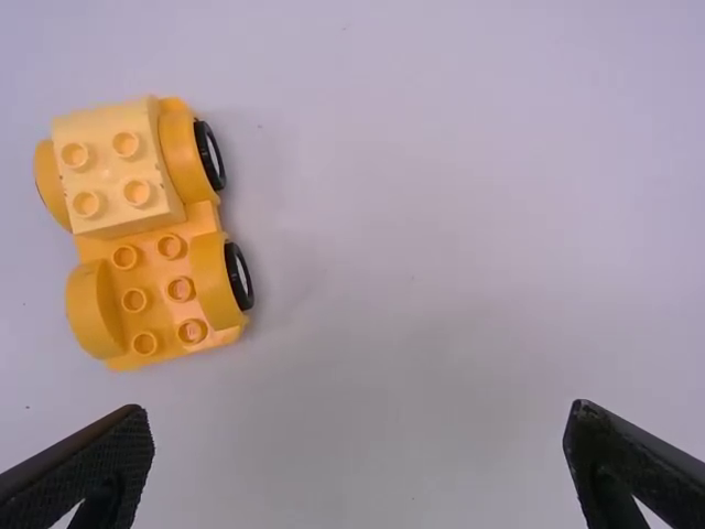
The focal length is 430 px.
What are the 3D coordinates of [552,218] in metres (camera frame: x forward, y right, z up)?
(0.189, 0.087, 0.022)

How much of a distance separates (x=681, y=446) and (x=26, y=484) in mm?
236

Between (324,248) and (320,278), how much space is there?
0.041 feet

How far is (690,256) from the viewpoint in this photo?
0.635 ft

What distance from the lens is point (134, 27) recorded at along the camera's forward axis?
180 mm

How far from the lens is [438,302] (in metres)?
0.18

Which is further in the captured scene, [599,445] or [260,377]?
[260,377]

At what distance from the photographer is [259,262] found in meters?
0.18

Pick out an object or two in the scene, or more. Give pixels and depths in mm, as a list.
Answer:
- part-built yellow car (153, 292): 155 mm

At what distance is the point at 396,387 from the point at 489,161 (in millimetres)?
105

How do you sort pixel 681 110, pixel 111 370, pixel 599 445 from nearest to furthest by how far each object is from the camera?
pixel 599 445
pixel 111 370
pixel 681 110

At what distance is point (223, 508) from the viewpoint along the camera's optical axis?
175 millimetres

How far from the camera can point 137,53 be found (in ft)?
0.59

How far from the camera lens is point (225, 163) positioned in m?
0.18

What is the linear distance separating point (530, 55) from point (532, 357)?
134mm

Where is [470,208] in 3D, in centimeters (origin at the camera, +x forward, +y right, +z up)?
(18.7, 5.1, 2.6)

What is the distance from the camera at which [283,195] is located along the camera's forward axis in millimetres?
181
